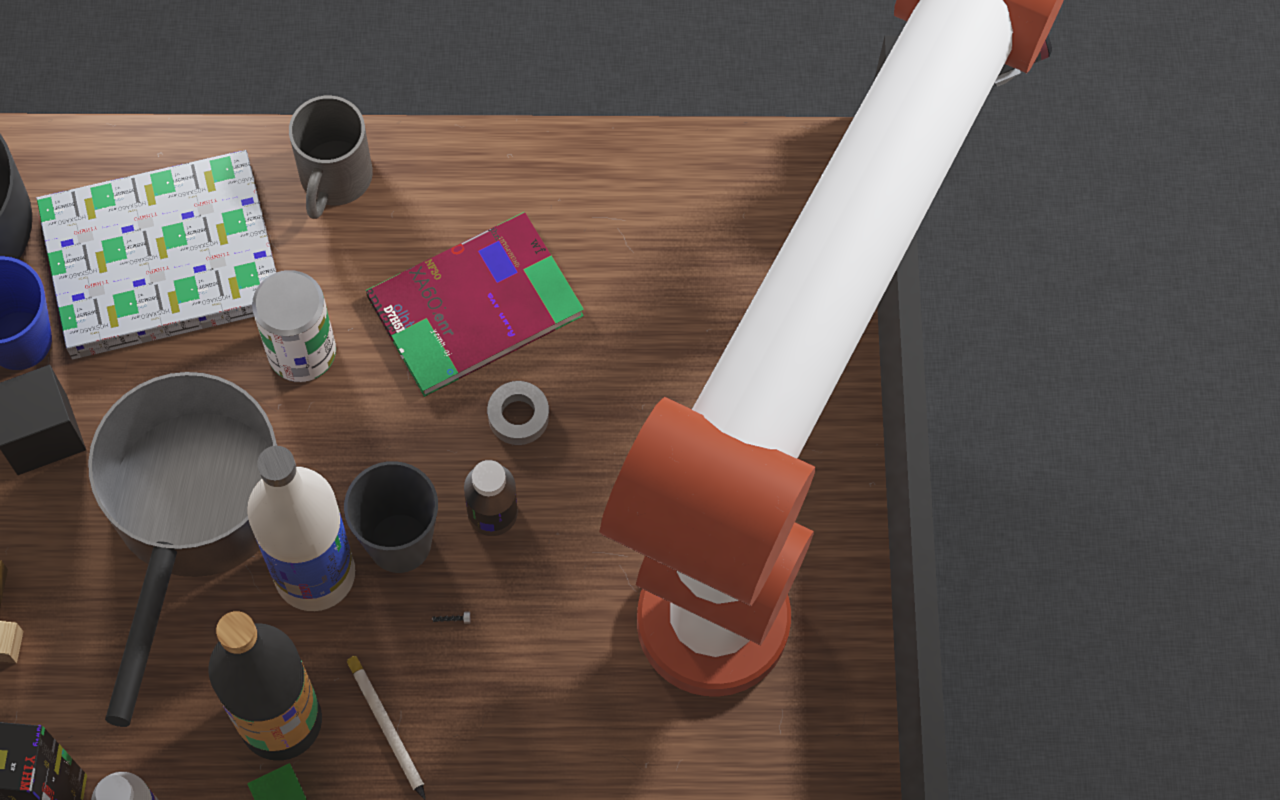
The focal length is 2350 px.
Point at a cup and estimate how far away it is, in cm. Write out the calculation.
Location: (393, 514)
Edge pixels: (379, 565), (399, 462)
Span in the image = √((399 - 379)² + (565 - 462)²) = 105 px
Real span ≈ 9.5 cm
Depth = focal length · real span / span in the image = 2350 · 9.5 / 105 = 212.6 cm
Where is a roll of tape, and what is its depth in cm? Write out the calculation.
Location: (513, 395)
Edge pixels: (518, 381), (518, 444)
Span in the image = 444 - 381 = 63 px
Real span ≈ 6.2 cm
Depth = focal length · real span / span in the image = 2350 · 6.2 / 63 = 231.3 cm
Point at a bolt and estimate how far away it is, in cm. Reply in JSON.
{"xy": [454, 618], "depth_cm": 217.5}
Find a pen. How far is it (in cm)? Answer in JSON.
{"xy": [386, 726], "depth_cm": 213.4}
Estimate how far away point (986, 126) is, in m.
3.34
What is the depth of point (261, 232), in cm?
228.9
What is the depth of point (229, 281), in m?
2.27
